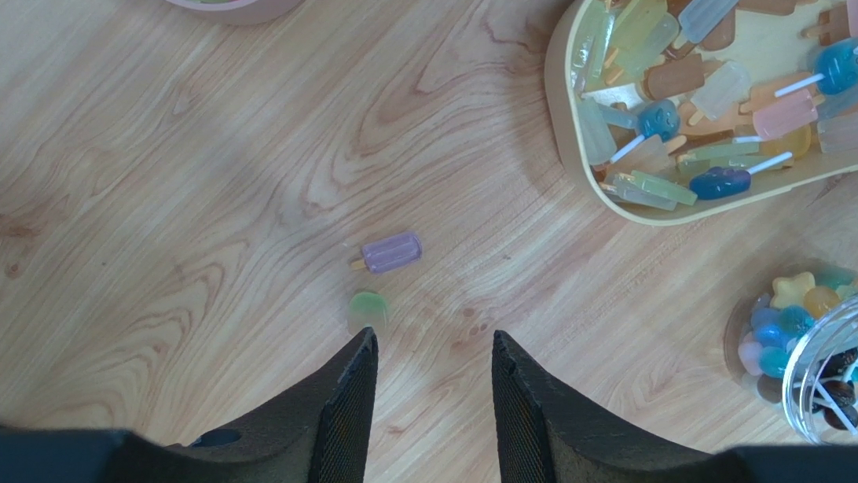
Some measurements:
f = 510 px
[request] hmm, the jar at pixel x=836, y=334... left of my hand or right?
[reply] Right for the jar at pixel x=836, y=334.
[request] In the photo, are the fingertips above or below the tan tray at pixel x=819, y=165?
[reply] The fingertips appear below the tan tray at pixel x=819, y=165 in the photo.
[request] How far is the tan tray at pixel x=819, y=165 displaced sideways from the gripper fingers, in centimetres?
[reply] About 17.3 cm right, I think.
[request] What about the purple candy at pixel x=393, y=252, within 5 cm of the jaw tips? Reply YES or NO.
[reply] NO
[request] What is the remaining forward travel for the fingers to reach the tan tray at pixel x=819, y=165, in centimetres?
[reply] Looks like 10.6 cm.
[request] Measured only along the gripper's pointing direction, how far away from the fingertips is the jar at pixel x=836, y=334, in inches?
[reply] The jar at pixel x=836, y=334 is 1.6 in ahead.
